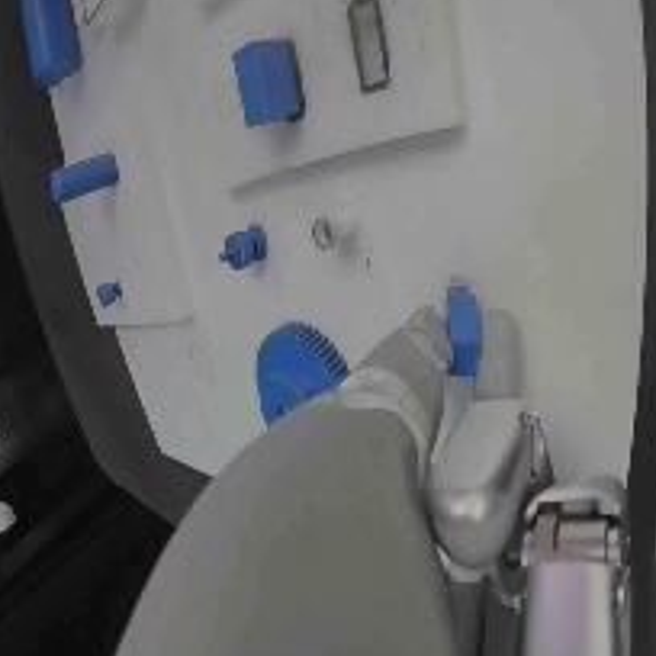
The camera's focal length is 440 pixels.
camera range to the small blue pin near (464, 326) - 126 millimeters
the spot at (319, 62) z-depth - 142 millimeters
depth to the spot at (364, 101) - 137 millimeters
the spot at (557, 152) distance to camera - 109 millimeters
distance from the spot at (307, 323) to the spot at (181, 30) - 126 millimeters
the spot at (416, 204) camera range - 144 millimeters
